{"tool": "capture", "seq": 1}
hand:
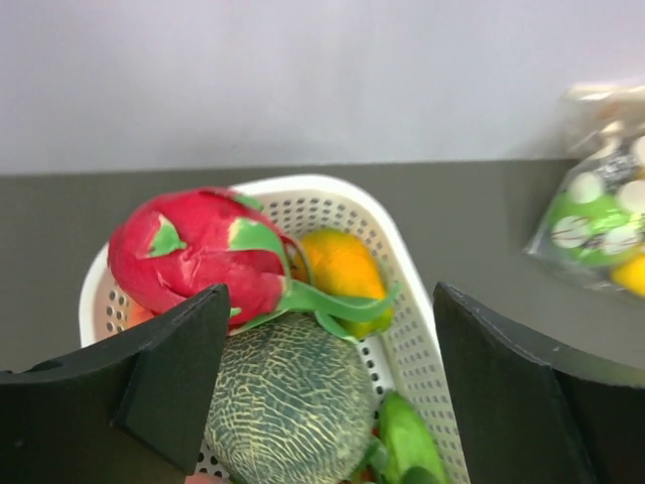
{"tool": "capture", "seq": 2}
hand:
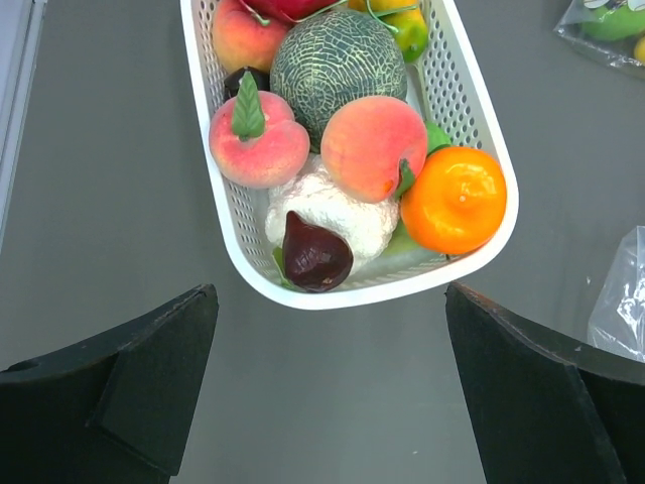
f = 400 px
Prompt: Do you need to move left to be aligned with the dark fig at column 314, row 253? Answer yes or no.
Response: yes

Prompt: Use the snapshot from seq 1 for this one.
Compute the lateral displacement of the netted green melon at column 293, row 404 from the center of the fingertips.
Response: left: 0.8 in

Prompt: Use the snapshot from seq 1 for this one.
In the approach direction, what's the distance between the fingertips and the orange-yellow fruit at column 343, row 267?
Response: 4.1 in

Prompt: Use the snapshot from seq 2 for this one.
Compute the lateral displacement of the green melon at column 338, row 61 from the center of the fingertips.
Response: right: 0.2 in

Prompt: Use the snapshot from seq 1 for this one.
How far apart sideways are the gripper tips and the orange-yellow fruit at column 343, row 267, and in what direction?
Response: right: 0.4 in

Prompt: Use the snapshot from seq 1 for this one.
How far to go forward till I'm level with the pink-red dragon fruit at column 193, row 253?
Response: 2.3 in

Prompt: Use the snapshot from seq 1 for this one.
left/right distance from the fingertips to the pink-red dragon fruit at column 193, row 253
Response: left: 3.1 in

